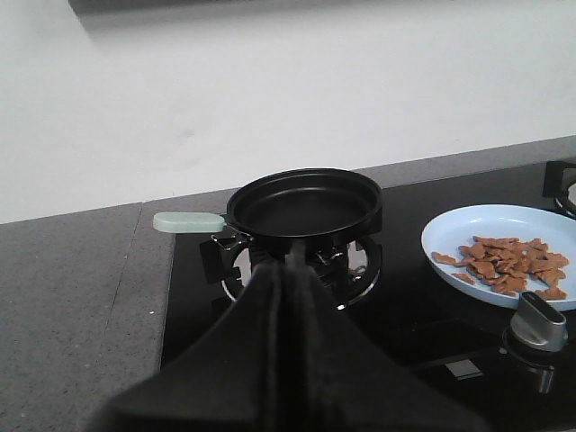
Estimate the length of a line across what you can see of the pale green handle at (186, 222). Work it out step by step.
Actual span ≈ 6.4 cm
Edges: (153, 222), (224, 222)
Apparent span = 224 − 153 = 71 px
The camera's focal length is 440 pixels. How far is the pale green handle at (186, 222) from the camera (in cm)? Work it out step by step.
Depth = focal length × actual span ÷ apparent span = 440 × 6.4 ÷ 71 = 39.7 cm
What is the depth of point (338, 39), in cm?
66.7
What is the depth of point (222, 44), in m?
0.642
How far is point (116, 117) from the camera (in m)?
0.660
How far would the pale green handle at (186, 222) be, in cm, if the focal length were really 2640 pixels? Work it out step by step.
Depth = focal length × actual span ÷ apparent span = 2640 × 6.4 ÷ 71 = 238.0 cm
